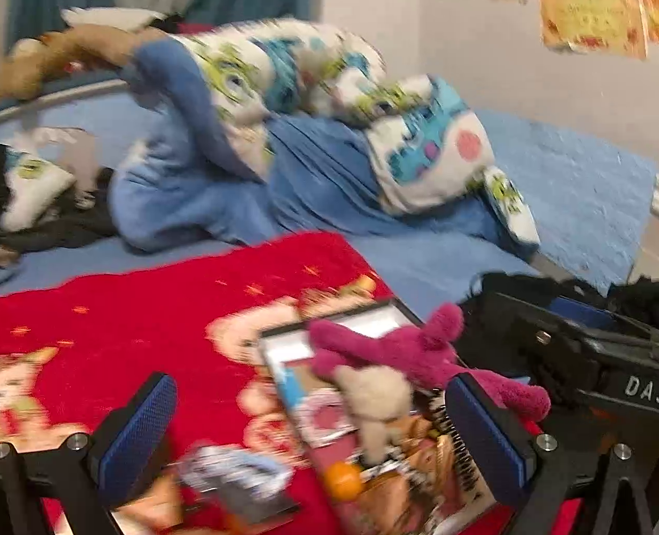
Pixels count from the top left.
For this image, determine the depth of the red blanket at [113, 340]. In centimeters, please. Just the number.
39.6
I'd like the distance from the camera to the spot at [213, 204]. In centimeters, please. Just the number.
71.8
In this picture, how far from the camera is the spot at [95, 196]? In centimeters, please. Just the number.
79.2
How far does the spot at [430, 442] lie from the point of view of this shot? In centimeters, please. Just the number.
26.6
Estimate the real-world distance between the spot at [213, 204] and the spot at [95, 196]. In centimeters, please. Just the number.
47.3
